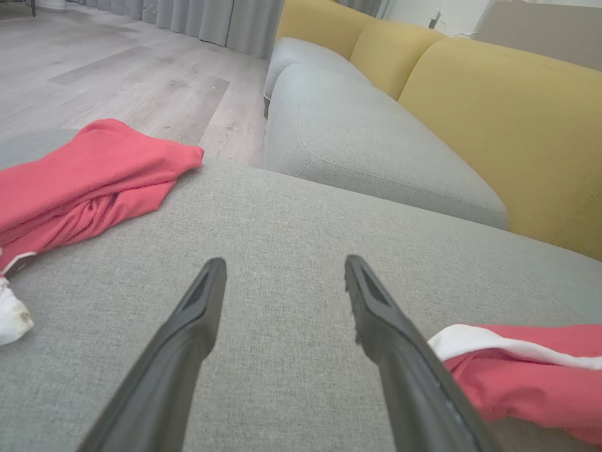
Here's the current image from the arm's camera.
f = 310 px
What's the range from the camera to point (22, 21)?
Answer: 1.89 m
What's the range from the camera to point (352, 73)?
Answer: 1.81 m
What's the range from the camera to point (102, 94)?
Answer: 1.36 m
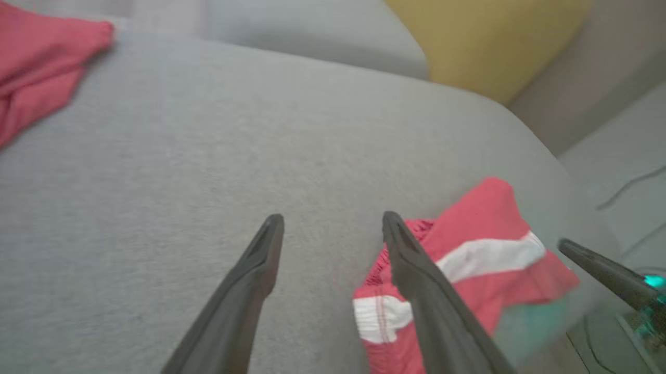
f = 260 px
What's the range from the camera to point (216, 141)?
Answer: 0.24 m
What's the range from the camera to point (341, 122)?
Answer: 0.32 m
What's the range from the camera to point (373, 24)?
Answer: 0.67 m
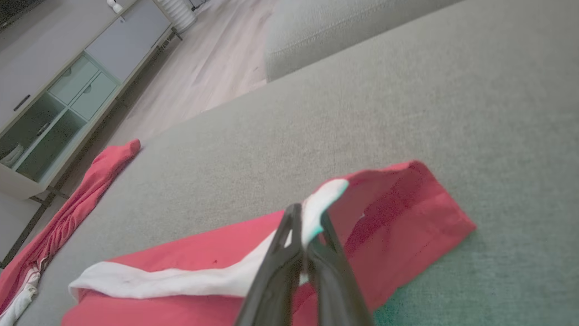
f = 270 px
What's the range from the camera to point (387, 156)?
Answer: 0.19 m
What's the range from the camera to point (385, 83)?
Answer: 0.24 m
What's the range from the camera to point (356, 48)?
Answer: 0.34 m
